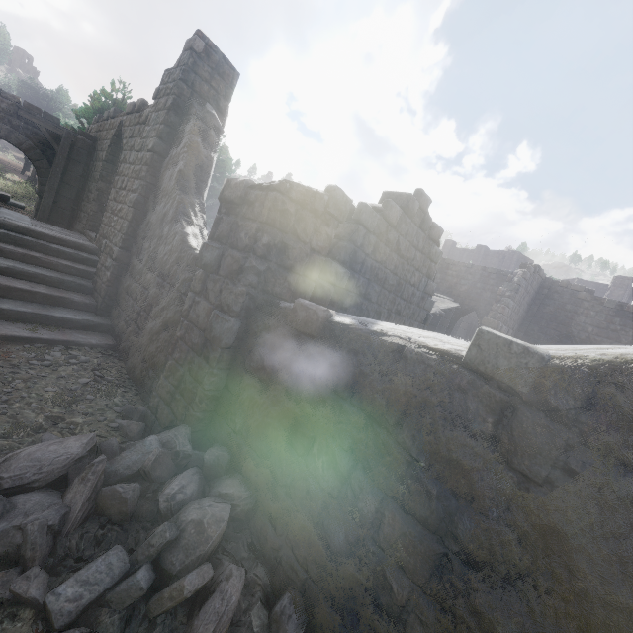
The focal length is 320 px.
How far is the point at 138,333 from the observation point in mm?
6965

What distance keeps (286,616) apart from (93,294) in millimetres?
8739

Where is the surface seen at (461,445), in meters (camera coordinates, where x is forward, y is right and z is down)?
(2.58, 1.18, 1.05)

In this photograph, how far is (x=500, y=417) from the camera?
2.48 metres

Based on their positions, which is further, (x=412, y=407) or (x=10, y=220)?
(x=10, y=220)

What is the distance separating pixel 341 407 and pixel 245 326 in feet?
6.15

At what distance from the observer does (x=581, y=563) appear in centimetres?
203

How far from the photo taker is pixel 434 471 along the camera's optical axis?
8.80 feet

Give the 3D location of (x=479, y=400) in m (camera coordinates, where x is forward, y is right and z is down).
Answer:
(2.60, 1.34, 0.69)

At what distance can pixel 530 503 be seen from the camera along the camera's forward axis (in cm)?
225

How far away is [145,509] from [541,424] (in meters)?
4.05

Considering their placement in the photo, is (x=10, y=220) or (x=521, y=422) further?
(x=10, y=220)

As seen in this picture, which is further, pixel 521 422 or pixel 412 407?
pixel 412 407

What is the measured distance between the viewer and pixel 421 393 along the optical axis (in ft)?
9.38

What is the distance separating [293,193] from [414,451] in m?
3.39

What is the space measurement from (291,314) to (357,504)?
2204mm

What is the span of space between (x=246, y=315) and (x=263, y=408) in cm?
131

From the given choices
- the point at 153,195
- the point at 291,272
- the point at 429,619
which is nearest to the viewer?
the point at 429,619

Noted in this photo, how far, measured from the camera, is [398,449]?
2.93 metres

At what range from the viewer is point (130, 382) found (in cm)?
654

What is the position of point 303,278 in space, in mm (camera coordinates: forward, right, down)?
(4934, -208, -594)

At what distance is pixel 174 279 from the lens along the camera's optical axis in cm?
634

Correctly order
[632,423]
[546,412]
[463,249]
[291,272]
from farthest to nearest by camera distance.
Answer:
[463,249]
[291,272]
[546,412]
[632,423]
